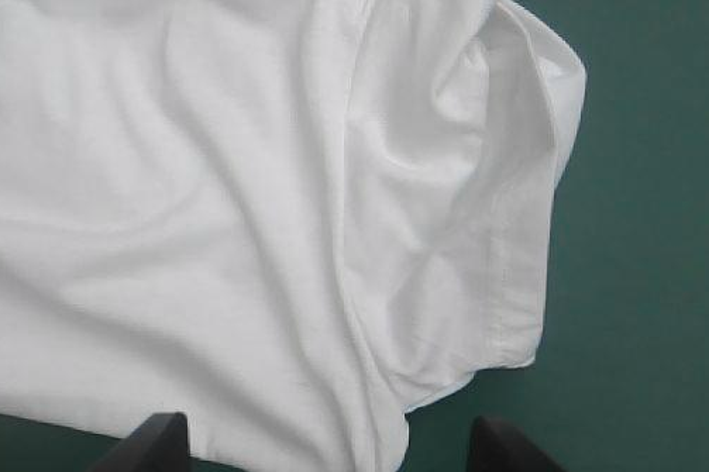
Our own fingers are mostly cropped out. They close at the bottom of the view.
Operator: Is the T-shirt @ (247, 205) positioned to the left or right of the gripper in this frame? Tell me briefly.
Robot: From what I can see, left.
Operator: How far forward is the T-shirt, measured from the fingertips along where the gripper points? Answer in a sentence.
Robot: That'd be 201 mm.
